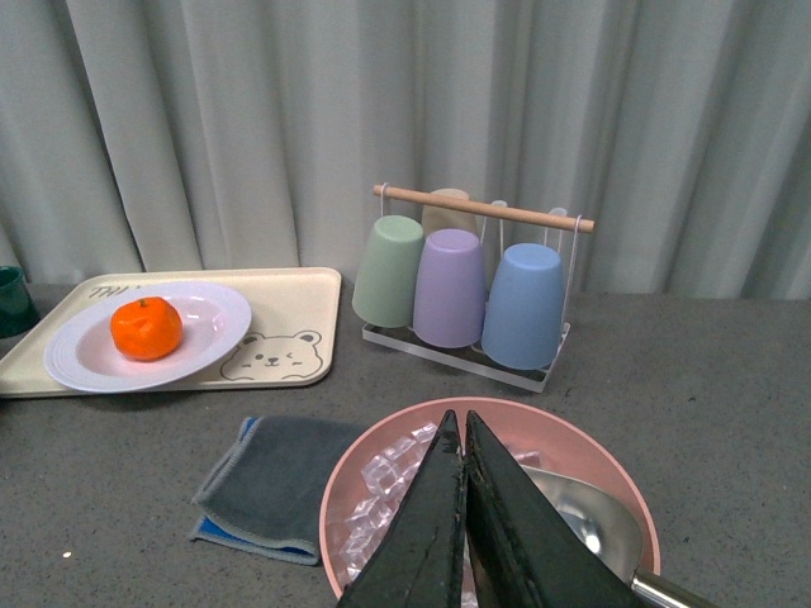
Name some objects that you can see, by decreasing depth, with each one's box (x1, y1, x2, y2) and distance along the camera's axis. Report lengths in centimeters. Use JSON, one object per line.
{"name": "beige cutting board", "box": [0, 267, 341, 398], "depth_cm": 69.0}
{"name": "green cup", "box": [0, 266, 41, 338], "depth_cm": 66.5}
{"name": "cup drying rack", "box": [361, 184, 594, 393], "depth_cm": 57.2}
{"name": "white plate", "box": [44, 281, 251, 393], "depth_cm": 56.6}
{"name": "orange persimmon", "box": [110, 296, 182, 361], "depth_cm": 56.4}
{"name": "green cup", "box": [352, 215, 425, 328], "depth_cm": 53.2}
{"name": "purple cup", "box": [413, 228, 487, 348], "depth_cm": 50.1}
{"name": "blue cup", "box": [482, 243, 565, 370], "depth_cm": 47.2}
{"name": "gray cloth", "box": [190, 417, 364, 565], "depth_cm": 41.9}
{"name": "clear plastic ice cube", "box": [383, 437, 425, 469], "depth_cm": 36.9}
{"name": "clear plastic ice cube", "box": [512, 450, 544, 469], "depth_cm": 36.7}
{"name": "pink bowl", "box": [319, 398, 660, 598], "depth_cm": 36.3}
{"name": "clear plastic ice cube", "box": [361, 455, 404, 502], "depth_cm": 35.5}
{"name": "clear plastic ice cube", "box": [346, 497, 394, 536], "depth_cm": 34.0}
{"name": "clear plastic ice cube", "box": [340, 532, 381, 570], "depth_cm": 31.6}
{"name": "metal scoop", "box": [523, 466, 717, 608], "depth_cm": 29.7}

